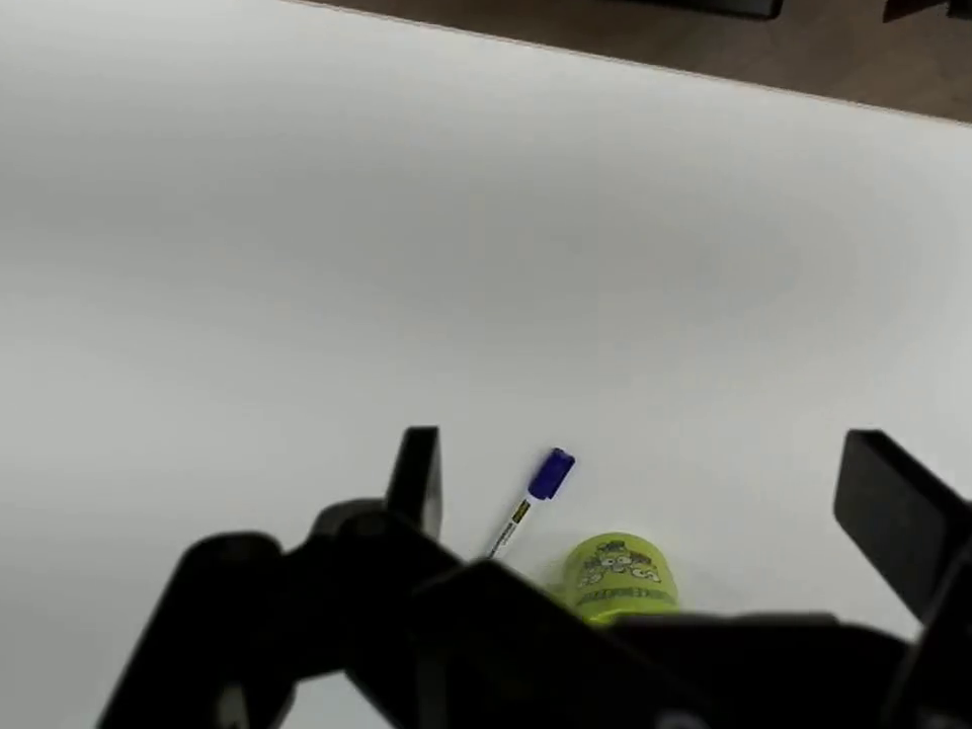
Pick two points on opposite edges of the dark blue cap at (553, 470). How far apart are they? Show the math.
Actual size ~ 3.9 cm
Edge pixels: (536, 498), (565, 453)
Size in the image = sqrt((565 - 536)**2 + (498 - 453)**2) = 54 px
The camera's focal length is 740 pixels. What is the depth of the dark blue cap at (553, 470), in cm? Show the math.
Depth = focal length * actual size / size in the image = 740 * 3.9 / 54 = 53.4 cm
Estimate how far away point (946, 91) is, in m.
1.218
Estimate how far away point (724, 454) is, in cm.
53.7
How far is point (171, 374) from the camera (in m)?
0.542
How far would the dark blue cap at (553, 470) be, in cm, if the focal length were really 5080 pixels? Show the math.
Depth = focal length * actual size / size in the image = 5080 * 3.9 / 54 = 366.9 cm
